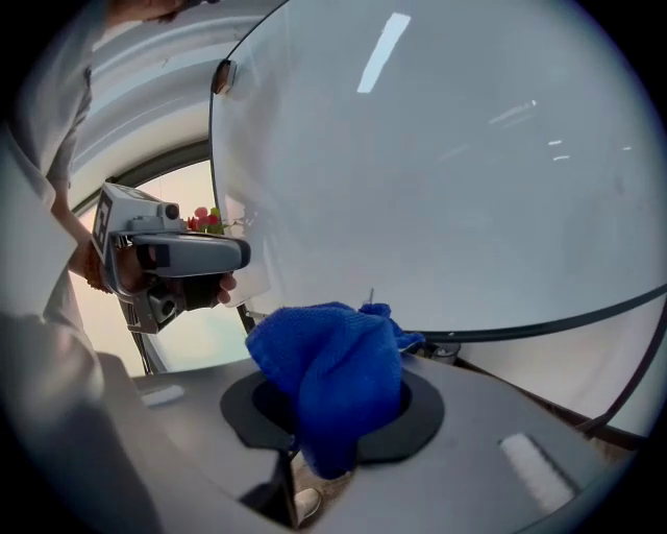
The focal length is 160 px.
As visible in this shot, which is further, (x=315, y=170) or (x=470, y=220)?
(x=315, y=170)

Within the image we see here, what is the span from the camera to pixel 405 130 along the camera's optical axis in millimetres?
161

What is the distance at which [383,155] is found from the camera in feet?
0.61

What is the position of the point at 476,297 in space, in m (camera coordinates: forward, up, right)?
(0.182, -0.047, 0.208)

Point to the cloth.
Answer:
(328, 377)

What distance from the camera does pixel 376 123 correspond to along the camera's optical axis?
0.17 metres

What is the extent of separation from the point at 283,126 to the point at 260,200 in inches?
6.12

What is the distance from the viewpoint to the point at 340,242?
0.829 ft

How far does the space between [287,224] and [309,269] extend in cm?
9.5

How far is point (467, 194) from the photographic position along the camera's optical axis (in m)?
0.15

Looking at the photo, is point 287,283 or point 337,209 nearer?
point 337,209

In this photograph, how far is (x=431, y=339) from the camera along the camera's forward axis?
0.22m

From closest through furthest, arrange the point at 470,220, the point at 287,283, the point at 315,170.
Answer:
the point at 470,220, the point at 315,170, the point at 287,283

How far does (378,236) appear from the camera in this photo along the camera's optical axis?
224 millimetres

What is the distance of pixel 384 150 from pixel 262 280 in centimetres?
36.3

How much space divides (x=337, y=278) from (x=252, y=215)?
0.24 m

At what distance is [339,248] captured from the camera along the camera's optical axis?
257 millimetres

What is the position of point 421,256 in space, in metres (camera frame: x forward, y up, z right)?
(0.205, 0.013, 0.122)
